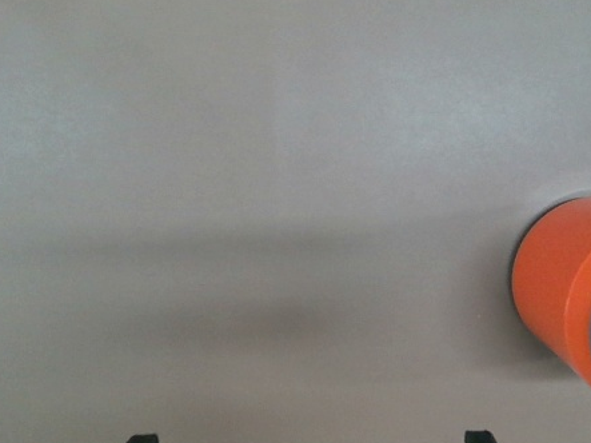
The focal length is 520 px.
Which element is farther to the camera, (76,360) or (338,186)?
(76,360)

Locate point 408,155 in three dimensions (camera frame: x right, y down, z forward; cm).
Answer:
(12.8, -7.4, 57.8)

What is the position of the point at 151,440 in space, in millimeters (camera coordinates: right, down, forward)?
(-41, 63, 149)

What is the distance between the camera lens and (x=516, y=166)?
561 millimetres

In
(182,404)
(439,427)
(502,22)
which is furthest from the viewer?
(182,404)

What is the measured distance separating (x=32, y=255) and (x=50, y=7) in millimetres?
287

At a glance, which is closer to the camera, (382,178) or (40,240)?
(382,178)

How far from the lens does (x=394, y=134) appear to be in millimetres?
578

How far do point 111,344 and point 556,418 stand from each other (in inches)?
21.85

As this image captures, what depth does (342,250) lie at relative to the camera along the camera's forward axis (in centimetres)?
60.1

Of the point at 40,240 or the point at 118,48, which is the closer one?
the point at 118,48

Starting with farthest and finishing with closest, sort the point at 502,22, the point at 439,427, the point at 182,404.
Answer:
the point at 182,404 > the point at 439,427 > the point at 502,22

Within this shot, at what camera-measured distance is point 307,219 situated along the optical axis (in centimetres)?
60.3

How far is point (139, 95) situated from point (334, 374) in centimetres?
39.7

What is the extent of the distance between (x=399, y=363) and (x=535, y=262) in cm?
20.3

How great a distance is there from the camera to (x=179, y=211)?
62.4 centimetres

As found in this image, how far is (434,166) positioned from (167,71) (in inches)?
12.57

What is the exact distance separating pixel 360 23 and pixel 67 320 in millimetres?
498

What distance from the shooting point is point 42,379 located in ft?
2.21

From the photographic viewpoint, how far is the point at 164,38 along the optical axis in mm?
604

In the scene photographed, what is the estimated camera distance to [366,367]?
0.61m

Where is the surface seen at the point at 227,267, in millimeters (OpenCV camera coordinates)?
(-79, 55, 623)

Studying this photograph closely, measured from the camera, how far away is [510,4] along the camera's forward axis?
1.789 feet
